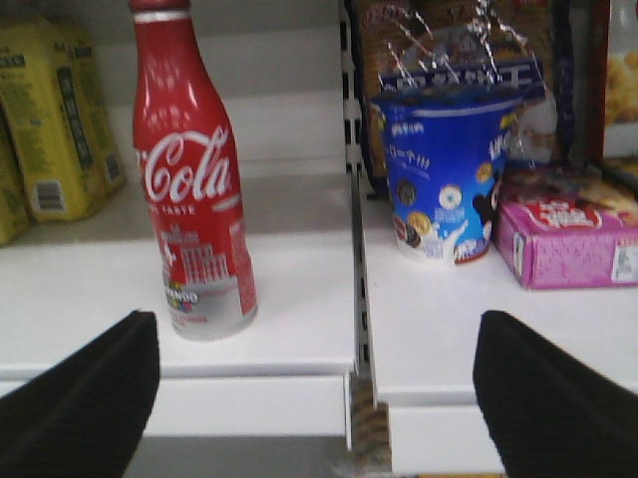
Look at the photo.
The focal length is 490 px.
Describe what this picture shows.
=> A red Coca-Cola bottle stands on a white shelf with yellow packages behind it, while a blue tub, a pink box and other packaged goods sit on the shelf to the right, and two dark, blurry gripper tips show at the lower edges.
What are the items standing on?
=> White store-style shelves
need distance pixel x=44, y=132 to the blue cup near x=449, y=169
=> 35.7 cm
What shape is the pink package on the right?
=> A rectangular box
